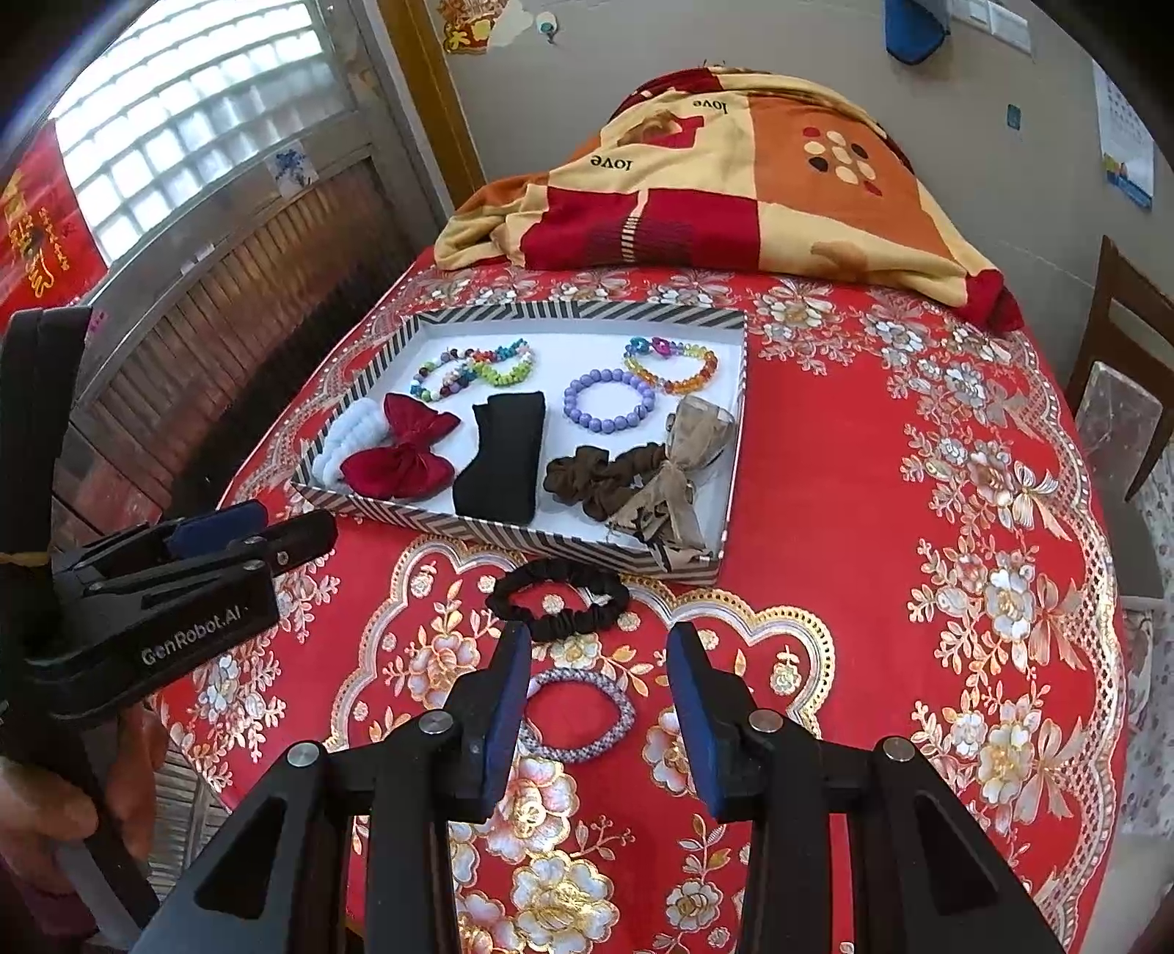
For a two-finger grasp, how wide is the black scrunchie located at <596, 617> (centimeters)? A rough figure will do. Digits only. 5
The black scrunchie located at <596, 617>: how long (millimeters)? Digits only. 77
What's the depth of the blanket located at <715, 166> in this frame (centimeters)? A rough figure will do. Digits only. 41
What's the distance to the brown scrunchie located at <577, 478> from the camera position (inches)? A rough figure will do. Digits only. 11
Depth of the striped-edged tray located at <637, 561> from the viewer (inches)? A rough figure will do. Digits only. 9
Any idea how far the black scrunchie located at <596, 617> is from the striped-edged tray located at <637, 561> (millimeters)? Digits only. 38
